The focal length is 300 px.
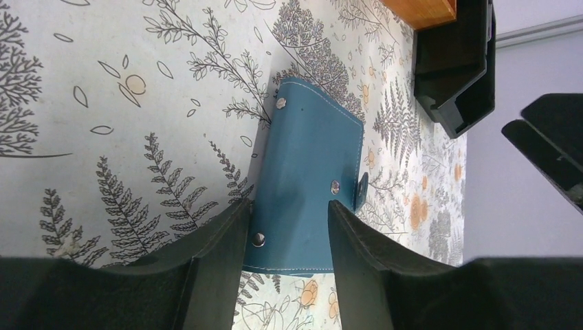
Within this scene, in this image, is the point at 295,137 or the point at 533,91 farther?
the point at 533,91

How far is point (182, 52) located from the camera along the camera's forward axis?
12.5cm

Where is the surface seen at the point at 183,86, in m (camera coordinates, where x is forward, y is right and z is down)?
(0.126, -0.047, -0.035)

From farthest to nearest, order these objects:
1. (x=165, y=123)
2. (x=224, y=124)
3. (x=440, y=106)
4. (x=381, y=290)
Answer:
(x=440, y=106) > (x=224, y=124) > (x=165, y=123) > (x=381, y=290)

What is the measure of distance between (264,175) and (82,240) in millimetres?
81

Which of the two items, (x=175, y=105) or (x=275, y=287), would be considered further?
(x=275, y=287)

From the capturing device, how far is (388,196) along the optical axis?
0.307 metres

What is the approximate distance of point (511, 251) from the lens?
641 millimetres

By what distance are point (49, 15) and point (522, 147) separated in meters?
0.260

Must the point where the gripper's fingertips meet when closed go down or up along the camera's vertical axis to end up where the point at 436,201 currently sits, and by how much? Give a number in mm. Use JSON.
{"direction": "down", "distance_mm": 35}

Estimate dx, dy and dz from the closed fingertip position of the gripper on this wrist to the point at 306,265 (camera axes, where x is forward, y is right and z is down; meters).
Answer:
(0.014, 0.010, 0.035)

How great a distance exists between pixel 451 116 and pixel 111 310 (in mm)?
413

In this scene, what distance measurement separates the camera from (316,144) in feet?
0.562

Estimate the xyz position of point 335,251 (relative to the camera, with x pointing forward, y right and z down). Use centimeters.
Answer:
(12.7, 1.8, 3.6)

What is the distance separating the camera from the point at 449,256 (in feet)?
1.800

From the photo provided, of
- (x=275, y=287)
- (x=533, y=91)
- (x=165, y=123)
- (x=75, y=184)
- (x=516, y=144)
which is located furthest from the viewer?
(x=533, y=91)

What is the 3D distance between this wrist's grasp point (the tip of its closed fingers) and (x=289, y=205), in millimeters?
5

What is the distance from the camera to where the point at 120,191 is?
0.106m

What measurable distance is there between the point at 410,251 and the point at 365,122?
193 mm

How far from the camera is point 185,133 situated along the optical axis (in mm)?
126

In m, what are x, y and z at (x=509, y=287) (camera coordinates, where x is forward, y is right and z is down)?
(0.032, 0.024, 0.013)

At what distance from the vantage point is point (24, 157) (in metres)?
0.085

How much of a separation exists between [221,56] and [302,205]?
8.7 centimetres

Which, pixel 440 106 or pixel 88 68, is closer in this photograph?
pixel 88 68

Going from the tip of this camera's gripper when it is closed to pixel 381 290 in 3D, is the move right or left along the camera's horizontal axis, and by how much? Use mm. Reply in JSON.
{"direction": "right", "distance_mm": 21}

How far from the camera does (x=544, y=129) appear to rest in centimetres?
12.2

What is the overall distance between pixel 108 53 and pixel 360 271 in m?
0.110
